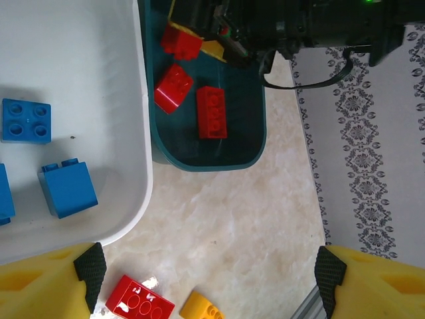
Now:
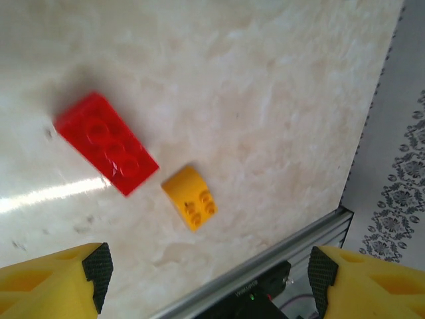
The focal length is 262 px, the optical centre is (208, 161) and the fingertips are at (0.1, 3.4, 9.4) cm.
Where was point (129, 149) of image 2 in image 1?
[153, 302]
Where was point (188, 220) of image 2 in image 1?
out of view
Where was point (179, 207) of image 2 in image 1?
out of view
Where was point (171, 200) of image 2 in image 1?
out of view
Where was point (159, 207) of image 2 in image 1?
out of view
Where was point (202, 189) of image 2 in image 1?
[208, 305]
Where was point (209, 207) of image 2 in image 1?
[217, 317]
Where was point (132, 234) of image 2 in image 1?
out of view
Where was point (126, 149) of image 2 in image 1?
[151, 302]
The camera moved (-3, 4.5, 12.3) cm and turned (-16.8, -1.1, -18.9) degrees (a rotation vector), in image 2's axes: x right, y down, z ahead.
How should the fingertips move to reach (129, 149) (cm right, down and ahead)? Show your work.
Same point in image 1: (153, 302)
Lens distortion: small
With the camera's turn undone = (153, 302) rotated by (16.8, 1.1, 18.9) degrees = (136, 194)
Shift in y = 194 − 149 = 45 px
Pixels from centre = 194 − 161 = 33 px
Depth = (focal length × move down − pixels from centre × move ahead) / shift = (262 × 4.5 − 33 × 12.3) / 45 = (1179 − 405.9) / 45 = 773.1 / 45 = 17.2 cm
Right of the camera = (x − centre x) × depth / focal length = (129 − 208) × 17.2 / 262 = -5.2 cm
Down from the camera = (y − centre y) × depth / focal length = (149 − 161) × 17.2 / 262 = -0.8 cm
Offset = (right, down, depth) − fingertips = (-5.2, -0.8, 17.2) − (0.1, 3.4, 9.4) = (-5.3, -4.2, 7.8) cm
Is that point where the fingertips would close? no
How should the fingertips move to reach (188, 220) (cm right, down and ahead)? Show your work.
Same point in image 1: out of view, so can't triangulate
Depth by eye ≈ 22.9 cm
Right of the camera = (x − centre x) × depth / focal length = (188 − 208) × 22.9 / 262 = -1.7 cm
Down from the camera = (y − centre y) × depth / focal length = (220 − 161) × 22.9 / 262 = 5.2 cm
Offset = (right, down, depth) − fingertips = (-1.7, 5.2, 22.9) − (0.1, 3.4, 9.4) = (-1.8, 1.8, 13.5) cm
Is that point where the fingertips would close? no
